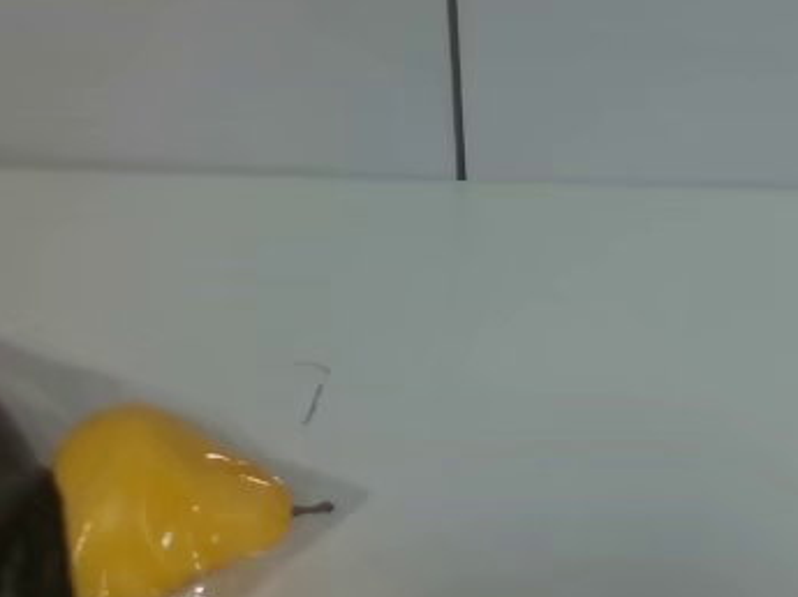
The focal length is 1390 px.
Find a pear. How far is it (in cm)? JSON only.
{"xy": [165, 505], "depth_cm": 52.1}
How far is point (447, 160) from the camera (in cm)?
76.7
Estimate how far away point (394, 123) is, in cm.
75.7
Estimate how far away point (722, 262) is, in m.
0.695
